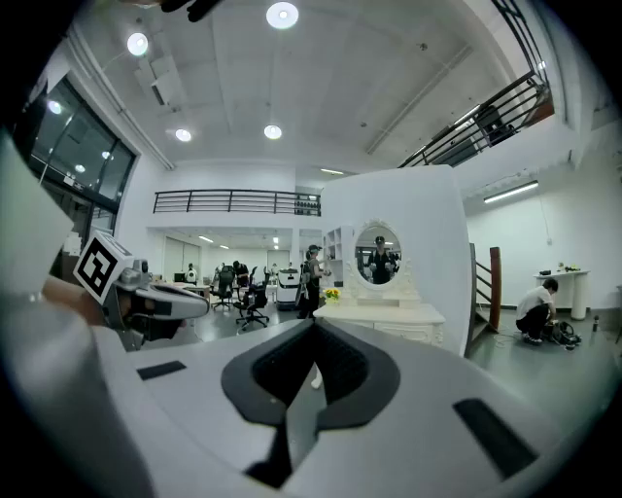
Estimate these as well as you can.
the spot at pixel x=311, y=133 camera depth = 4.47 metres
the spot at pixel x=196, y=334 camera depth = 1.88 metres
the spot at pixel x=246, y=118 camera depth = 3.51 metres
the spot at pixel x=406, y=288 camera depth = 1.18 metres
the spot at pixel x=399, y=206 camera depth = 1.60 metres
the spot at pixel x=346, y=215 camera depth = 2.85 metres
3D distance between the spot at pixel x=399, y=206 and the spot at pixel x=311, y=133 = 4.71 metres
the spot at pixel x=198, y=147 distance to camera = 3.89 metres
